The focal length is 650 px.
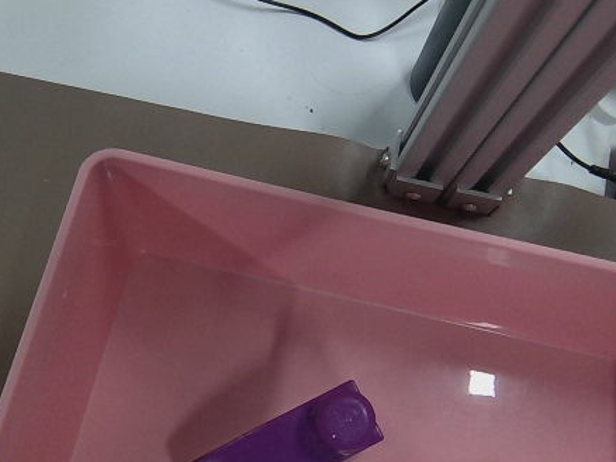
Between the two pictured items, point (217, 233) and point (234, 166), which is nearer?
point (217, 233)

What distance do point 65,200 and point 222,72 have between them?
218 millimetres

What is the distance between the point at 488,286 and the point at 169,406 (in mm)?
171

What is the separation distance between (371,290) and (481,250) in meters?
0.08

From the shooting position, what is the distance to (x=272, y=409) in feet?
1.11

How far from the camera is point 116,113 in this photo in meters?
0.39

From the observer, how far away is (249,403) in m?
0.34

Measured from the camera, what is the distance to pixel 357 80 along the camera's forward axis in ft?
1.82

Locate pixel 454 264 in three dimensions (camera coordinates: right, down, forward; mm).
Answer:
(66, 15, 302)

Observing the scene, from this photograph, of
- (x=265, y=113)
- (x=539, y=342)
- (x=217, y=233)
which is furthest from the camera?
(x=265, y=113)

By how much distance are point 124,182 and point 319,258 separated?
102 millimetres

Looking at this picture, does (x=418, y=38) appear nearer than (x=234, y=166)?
No

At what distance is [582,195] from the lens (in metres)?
0.41

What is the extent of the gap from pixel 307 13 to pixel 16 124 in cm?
28.7

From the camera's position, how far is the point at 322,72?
553 mm

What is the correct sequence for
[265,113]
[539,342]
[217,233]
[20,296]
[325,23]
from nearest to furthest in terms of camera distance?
[217,233], [20,296], [539,342], [265,113], [325,23]

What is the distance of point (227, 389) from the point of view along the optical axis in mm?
341

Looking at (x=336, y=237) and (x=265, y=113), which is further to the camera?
(x=265, y=113)

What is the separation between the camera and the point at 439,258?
11.85 inches

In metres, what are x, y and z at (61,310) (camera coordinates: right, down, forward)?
(-0.103, 0.033, 0.265)

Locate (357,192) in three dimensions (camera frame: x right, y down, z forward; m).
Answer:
(0.029, -0.023, 0.392)

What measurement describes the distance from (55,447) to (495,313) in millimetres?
229

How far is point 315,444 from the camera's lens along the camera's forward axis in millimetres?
297
